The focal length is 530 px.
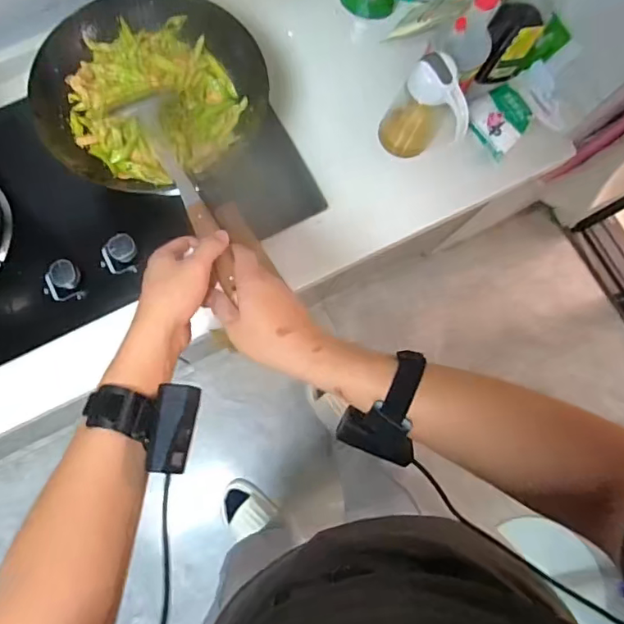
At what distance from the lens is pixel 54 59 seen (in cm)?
72.0

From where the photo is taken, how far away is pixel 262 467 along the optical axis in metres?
1.670

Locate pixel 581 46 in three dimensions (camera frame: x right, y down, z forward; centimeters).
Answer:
(41.8, -41.6, 83.3)

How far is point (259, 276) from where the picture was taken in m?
0.523

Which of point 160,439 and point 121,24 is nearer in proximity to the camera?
point 160,439

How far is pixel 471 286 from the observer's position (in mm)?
2000

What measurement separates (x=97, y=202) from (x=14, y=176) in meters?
0.151

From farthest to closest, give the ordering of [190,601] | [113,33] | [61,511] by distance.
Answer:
1. [190,601]
2. [113,33]
3. [61,511]

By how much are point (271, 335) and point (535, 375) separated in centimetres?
174.3

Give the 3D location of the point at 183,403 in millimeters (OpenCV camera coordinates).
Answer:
(-108, 76, 435)

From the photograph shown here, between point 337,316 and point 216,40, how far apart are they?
1.105 meters

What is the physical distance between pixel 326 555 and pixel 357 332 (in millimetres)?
1314

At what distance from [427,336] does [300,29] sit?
1124 mm

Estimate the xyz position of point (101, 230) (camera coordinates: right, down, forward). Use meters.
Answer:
(-0.412, -0.160, 0.984)

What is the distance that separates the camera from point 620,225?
6.375 feet

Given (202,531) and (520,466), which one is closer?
(520,466)

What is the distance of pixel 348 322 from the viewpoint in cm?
176.3

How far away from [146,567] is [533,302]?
1.575 m

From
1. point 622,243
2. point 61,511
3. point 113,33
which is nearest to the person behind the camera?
point 61,511

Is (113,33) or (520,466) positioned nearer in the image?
(520,466)

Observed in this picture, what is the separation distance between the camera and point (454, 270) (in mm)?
2004

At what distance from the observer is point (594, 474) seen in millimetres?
405

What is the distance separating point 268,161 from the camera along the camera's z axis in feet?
2.529
